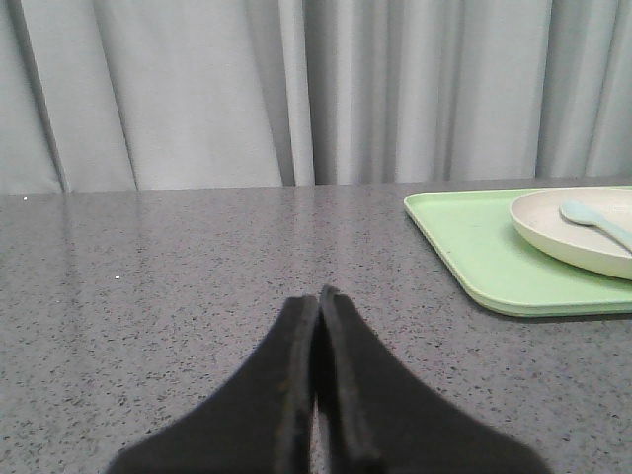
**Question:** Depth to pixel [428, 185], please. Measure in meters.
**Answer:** Looks like 0.656 meters.

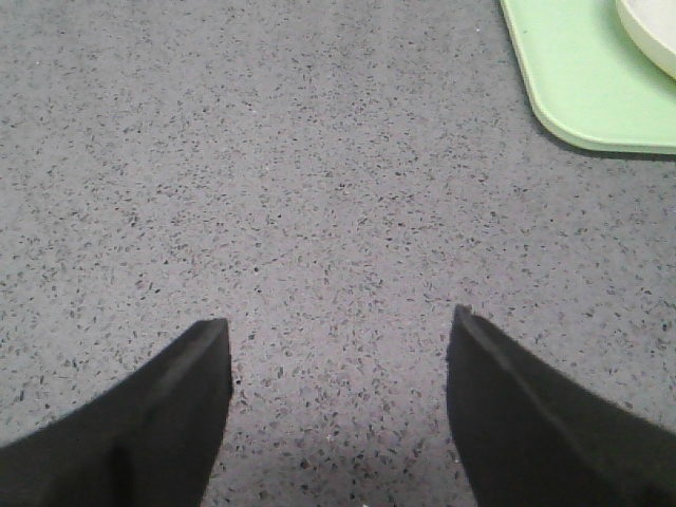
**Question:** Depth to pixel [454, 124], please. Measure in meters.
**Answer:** Looks like 0.305 meters.

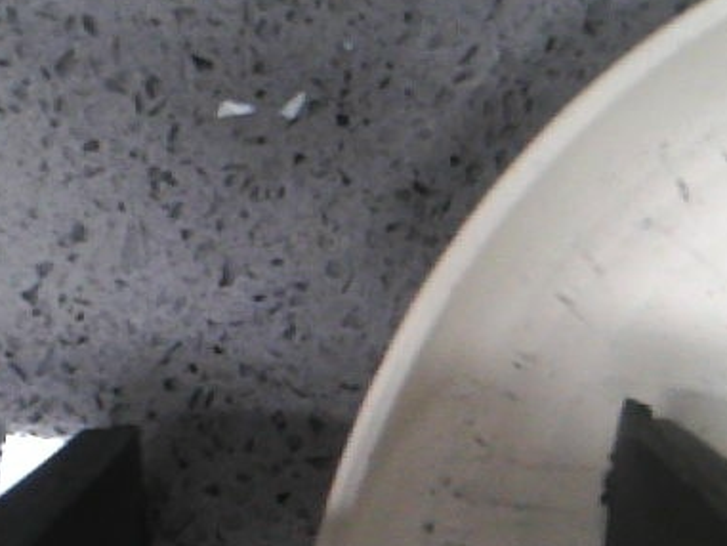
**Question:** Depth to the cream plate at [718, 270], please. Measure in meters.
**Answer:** Looks like 0.129 meters.

